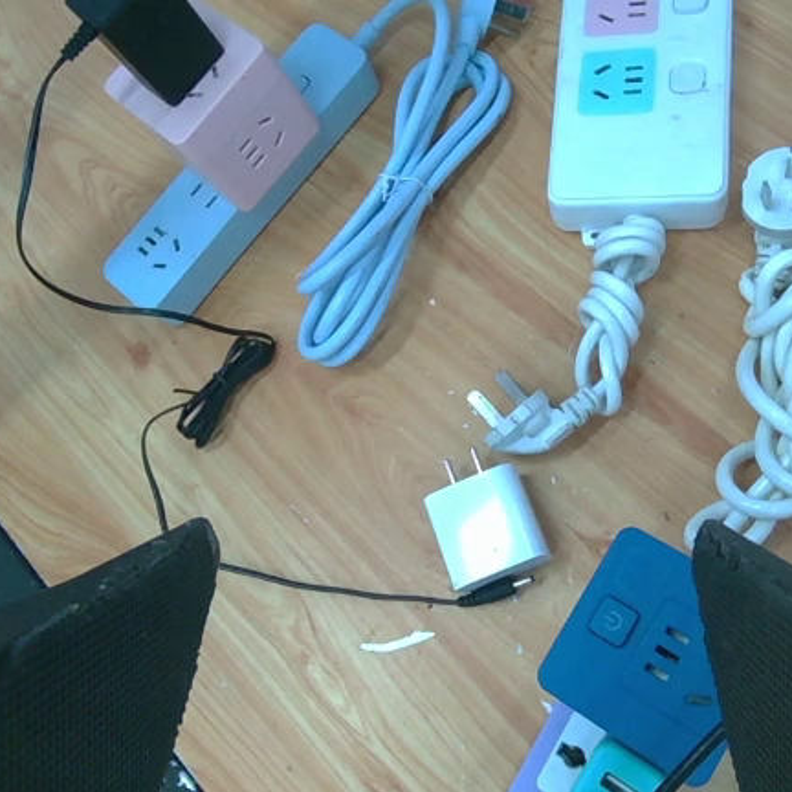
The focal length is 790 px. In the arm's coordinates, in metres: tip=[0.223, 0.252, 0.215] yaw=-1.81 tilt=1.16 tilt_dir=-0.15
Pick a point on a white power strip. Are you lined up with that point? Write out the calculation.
White power strip: at (644, 55)
Going straight down, the gripper lands at: (570, 610)
Error right in the image ≈ 0.046 m
Error up in the image ≈ 0.244 m
Image right, in the arm's axes = (cos(yaw), sin(yaw)) = (cos(-1.81), sin(-1.81)) = (-0.237, -0.972)
Image up, in the arm's axes = (-sin(yaw), cos(yaw)) = (0.972, -0.237)
Move = error right × image right + error up × image up = 0.046 × (-0.237, -0.972) + 0.244 × (0.972, -0.237) = (0.226, -0.103) m
Goal = tip + move = (0.223, 0.252) + (0.226, -0.103) = (0.449, 0.149) m
Distance to move = √(0.226² + (-0.103)²) = 0.248 m
Lined up (within 0.02 m)? 0.248 ≥ 0.02, so no
